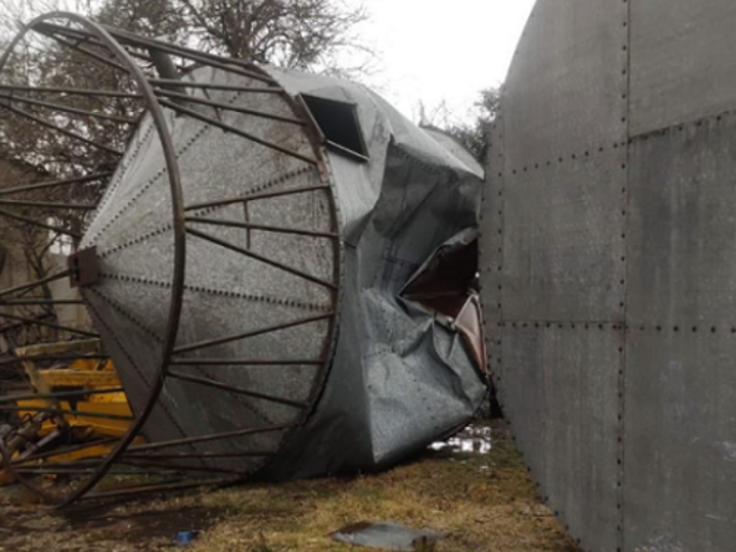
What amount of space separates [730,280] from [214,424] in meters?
5.18

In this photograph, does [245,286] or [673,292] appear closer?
[673,292]

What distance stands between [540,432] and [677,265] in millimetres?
1560

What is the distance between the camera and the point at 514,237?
5347mm

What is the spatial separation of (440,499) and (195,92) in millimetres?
4695

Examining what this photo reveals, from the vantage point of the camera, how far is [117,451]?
6190mm

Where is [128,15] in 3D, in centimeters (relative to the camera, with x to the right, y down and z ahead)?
(-522, -569, 1747)

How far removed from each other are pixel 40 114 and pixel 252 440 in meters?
11.2

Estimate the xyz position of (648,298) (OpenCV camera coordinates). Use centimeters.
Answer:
(150, 12, 426)

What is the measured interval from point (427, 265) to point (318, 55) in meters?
12.0

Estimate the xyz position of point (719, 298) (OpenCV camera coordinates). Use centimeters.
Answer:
(170, 11, 385)

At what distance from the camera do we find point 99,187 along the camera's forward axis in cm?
1625

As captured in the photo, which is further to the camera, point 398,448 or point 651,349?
point 398,448

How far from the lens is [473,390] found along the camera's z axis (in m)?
9.18

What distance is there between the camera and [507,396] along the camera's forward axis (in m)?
5.42

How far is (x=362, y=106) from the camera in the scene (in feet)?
26.3

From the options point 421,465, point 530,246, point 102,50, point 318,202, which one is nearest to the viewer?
point 530,246

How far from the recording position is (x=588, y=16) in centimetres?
472

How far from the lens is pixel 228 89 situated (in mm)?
6890

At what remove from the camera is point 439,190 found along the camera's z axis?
28.7ft

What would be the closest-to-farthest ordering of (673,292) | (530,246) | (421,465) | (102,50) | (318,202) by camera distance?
1. (673,292)
2. (530,246)
3. (318,202)
4. (421,465)
5. (102,50)

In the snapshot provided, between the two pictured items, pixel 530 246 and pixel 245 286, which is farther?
pixel 245 286

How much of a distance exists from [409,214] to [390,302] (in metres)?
0.95
